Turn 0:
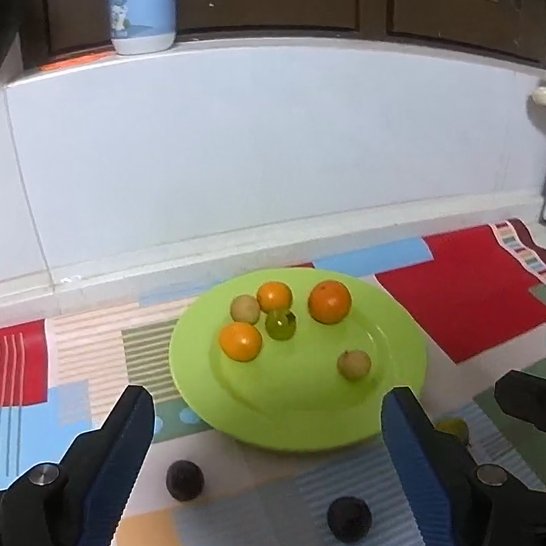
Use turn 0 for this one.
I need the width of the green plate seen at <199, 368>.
215 millimetres
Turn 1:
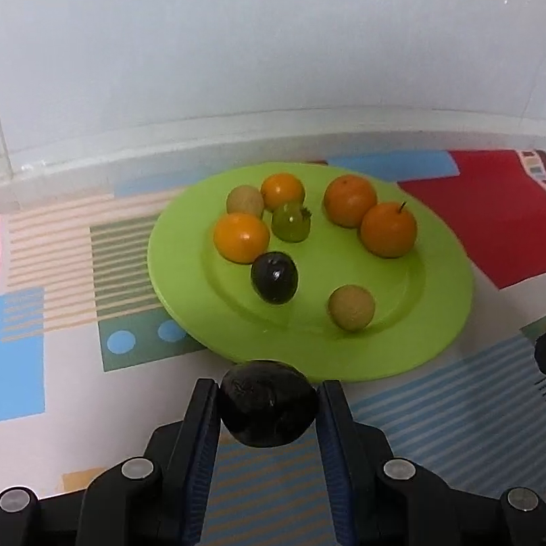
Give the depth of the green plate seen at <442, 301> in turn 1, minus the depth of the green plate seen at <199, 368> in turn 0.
-84 millimetres
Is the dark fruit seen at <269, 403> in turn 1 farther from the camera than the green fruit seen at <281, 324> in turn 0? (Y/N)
N
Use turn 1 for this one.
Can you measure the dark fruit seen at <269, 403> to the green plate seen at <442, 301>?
174 millimetres
